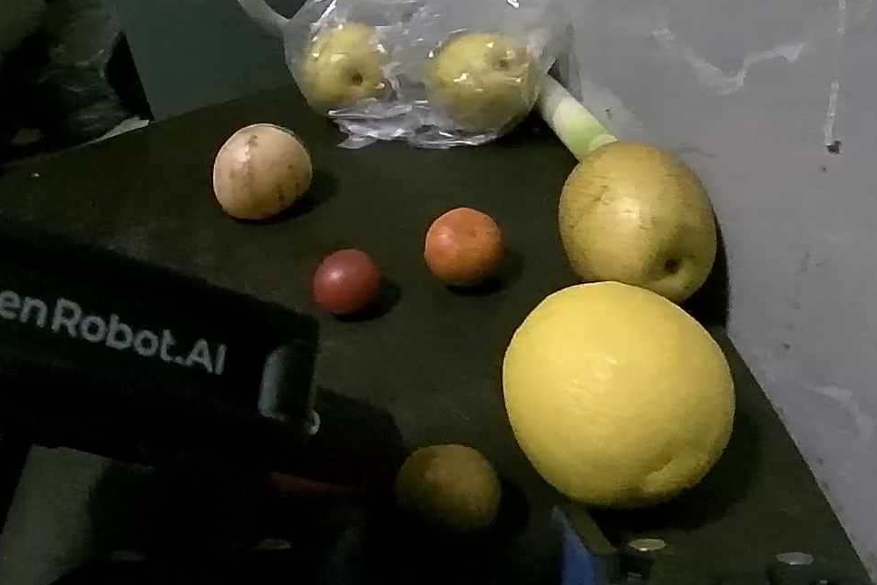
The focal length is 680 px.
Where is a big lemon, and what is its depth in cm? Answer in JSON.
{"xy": [617, 389], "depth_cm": 15.1}
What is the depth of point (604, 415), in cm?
15.1
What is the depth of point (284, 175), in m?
0.307
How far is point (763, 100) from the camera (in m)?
0.168
